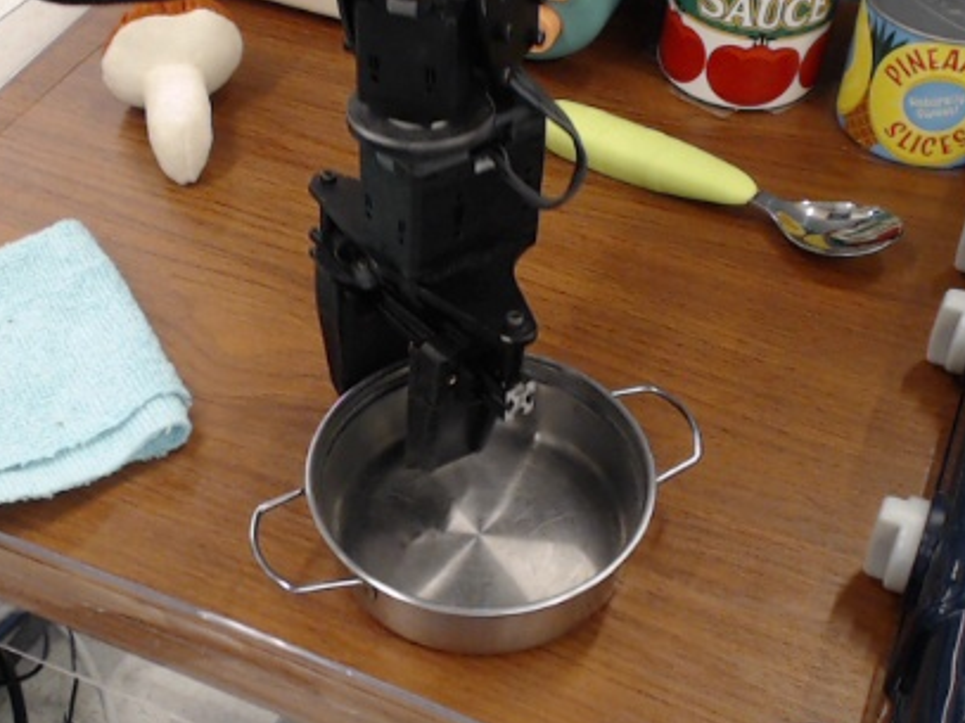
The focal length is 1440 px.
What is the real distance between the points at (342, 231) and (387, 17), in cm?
9.0
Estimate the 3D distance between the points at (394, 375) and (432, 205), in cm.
9.3
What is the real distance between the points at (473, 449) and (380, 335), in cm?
4.9
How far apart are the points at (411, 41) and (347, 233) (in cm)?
8.7
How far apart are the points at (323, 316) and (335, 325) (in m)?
0.007
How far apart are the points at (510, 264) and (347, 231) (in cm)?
6.0
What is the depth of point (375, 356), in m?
0.461
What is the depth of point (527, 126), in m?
0.398
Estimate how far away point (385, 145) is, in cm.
37.7
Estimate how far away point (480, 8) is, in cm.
35.8
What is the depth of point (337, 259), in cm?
43.5
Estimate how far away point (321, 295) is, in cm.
44.6
